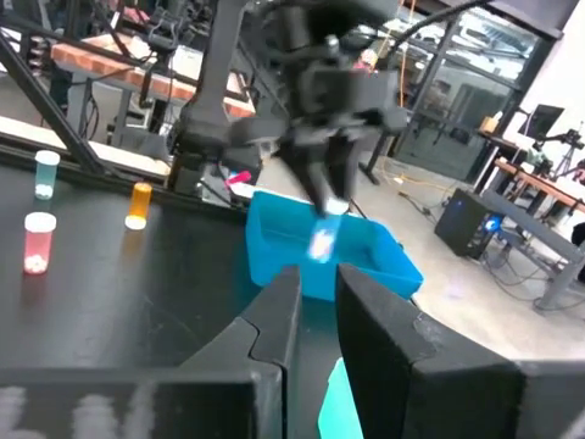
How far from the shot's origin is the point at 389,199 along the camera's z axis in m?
4.258

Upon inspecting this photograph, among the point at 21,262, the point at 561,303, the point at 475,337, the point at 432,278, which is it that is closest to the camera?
the point at 21,262

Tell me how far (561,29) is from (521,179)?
269.8 cm

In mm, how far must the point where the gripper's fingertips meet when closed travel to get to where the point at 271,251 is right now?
405

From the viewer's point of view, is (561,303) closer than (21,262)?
No

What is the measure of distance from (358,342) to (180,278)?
43.9 centimetres

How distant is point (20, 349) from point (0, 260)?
131mm

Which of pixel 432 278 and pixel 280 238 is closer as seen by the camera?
pixel 280 238

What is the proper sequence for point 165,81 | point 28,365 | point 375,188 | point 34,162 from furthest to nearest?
1. point 375,188
2. point 165,81
3. point 34,162
4. point 28,365

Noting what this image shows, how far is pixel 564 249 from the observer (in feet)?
9.391

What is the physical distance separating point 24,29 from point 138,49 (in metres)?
0.423

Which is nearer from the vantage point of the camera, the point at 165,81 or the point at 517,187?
the point at 165,81

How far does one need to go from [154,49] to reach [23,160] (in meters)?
1.032

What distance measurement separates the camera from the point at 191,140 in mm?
606

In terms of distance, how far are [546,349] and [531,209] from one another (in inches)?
55.02

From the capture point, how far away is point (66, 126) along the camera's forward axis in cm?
57.8

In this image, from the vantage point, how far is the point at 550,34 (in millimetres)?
4794

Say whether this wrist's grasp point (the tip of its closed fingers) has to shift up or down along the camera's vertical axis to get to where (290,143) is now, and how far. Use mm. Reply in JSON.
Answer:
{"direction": "up", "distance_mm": 87}

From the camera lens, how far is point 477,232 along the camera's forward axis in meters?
3.352

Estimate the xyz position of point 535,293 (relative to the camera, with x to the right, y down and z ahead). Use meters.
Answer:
(1.971, 0.598, 3.216)

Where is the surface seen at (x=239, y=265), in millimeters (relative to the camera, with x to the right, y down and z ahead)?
(-76, 66, 570)

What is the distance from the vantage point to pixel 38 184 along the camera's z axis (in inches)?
21.00

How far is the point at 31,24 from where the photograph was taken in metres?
1.453

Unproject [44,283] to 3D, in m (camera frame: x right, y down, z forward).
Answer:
(-0.257, 0.066, 0.404)

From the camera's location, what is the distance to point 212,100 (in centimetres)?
60.2

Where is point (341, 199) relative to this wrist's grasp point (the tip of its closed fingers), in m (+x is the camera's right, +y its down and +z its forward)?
(0.041, -0.039, 0.296)

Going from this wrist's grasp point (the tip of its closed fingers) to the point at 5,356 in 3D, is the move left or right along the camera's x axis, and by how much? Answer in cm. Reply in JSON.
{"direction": "left", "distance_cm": 24.6}
